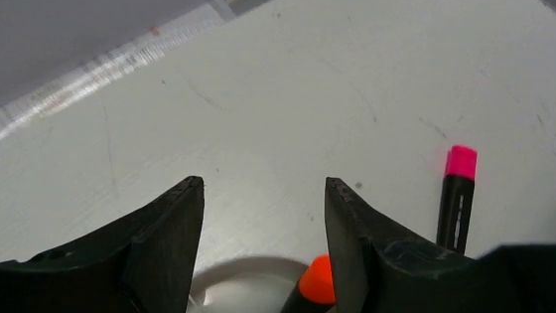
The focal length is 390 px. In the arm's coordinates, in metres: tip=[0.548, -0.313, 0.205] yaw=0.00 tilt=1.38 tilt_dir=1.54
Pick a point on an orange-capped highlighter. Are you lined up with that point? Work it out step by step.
Orange-capped highlighter: pixel (311, 299)
Going straight down, the gripper lands at: (232, 270)
Gap right in the image ≈ 0.039 m
Gap up in the image ≈ -0.031 m
Image right, in the arm's axes = (cos(yaw), sin(yaw)) = (cos(0.00), sin(0.00)) = (1.000, 0.000)
Image up, in the arm's axes = (-sin(yaw), cos(yaw)) = (0.000, 1.000)
Move = gap right × image right + gap up × image up = 0.039 × (1.000, 0.000) + (-0.031) × (0.000, 1.000) = (0.039, -0.031) m
Goal = tip + move = (0.548, -0.313) + (0.039, -0.031) = (0.587, -0.344) m
Distance to move = √(0.039² + (-0.031)²) = 0.050 m
Lined up (within 0.02 m)? 0.050 ≥ 0.02, so no
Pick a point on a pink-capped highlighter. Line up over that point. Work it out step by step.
Pink-capped highlighter: pixel (457, 195)
Going straight down, the gripper lands at: (232, 270)
Gap right in the image ≈ 0.200 m
Gap up in the image ≈ 0.070 m
Image right, in the arm's axes = (cos(yaw), sin(yaw)) = (cos(0.00), sin(0.00)) = (1.000, 0.000)
Image up, in the arm's axes = (-sin(yaw), cos(yaw)) = (0.000, 1.000)
Move = gap right × image right + gap up × image up = 0.200 × (1.000, 0.000) + 0.070 × (0.000, 1.000) = (0.200, 0.070) m
Goal = tip + move = (0.548, -0.313) + (0.200, 0.070) = (0.748, -0.243) m
Distance to move = √(0.200² + 0.070²) = 0.212 m
Already lined up (within 0.02 m)? 0.212 ≥ 0.02, so no
